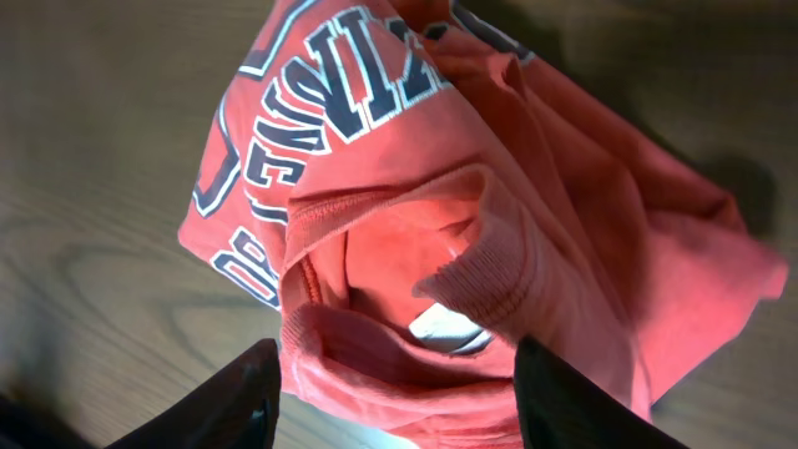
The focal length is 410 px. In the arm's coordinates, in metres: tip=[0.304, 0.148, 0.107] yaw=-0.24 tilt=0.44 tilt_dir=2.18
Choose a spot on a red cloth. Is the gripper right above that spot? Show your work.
Red cloth: at (494, 203)
Going straight down, the gripper lands at: (447, 298)
Error right in the picture ≈ 0.019 m
Error up in the picture ≈ 0.038 m
Picture right, in the arm's axes = (cos(yaw), sin(yaw)) = (cos(-0.24), sin(-0.24)) = (0.971, -0.238)
Picture up, in the arm's axes = (-sin(yaw), cos(yaw)) = (0.238, 0.971)
Move = error right × picture right + error up × picture up = 0.019 × (0.971, -0.238) + 0.038 × (0.238, 0.971) = (0.027, 0.032) m
New position = tip + move = (0.304, 0.148) + (0.027, 0.032) = (0.331, 0.180) m
Distance to move = √(0.027² + 0.032²) = 0.042 m
Lined up (within 0.02 m)? 0.042 ≥ 0.02, so no
